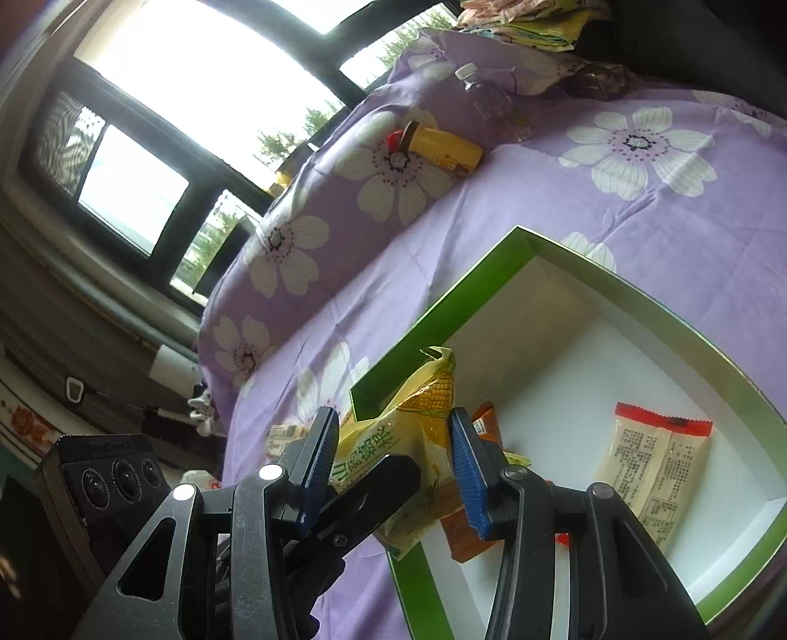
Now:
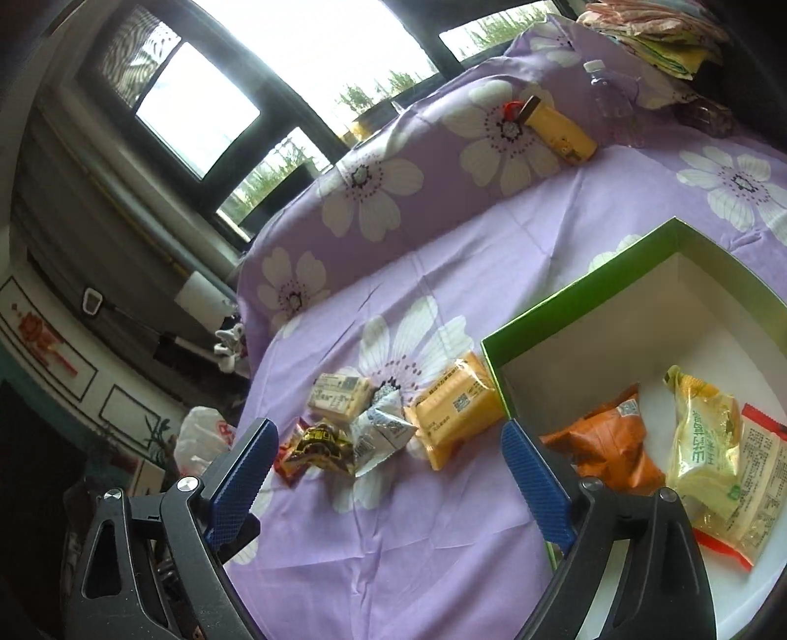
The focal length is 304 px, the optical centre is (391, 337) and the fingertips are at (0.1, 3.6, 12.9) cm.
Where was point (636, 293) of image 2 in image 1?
[498, 308]
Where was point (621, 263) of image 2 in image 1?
[470, 284]
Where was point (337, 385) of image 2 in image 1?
[283, 434]
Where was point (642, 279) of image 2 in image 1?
[500, 294]
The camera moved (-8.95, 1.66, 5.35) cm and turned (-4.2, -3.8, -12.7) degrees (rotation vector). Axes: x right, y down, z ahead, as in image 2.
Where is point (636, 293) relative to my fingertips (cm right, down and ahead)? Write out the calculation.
In image 1: (498, 308)
Lens distortion: too large to triangulate
Estimated depth ~ 18.6 cm
Right of the camera ~ 20.0 cm
Down from the camera ~ -3.6 cm
From the fingertips = (right, down, depth) - fingertips = (20.0, -3.6, 18.6) - (0.1, 3.6, 12.9) = (19.9, -7.2, 5.7) cm
Between the fingers? no
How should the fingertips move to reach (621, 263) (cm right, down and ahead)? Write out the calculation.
In image 1: (470, 284)
Lens distortion: too large to triangulate
Estimated depth ~ 17.2 cm
Right of the camera ~ 17.0 cm
Down from the camera ~ -5.4 cm
From the fingertips = (right, down, depth) - fingertips = (17.0, -5.4, 17.2) - (0.1, 3.6, 12.9) = (16.9, -9.0, 4.3) cm
Between the fingers? no
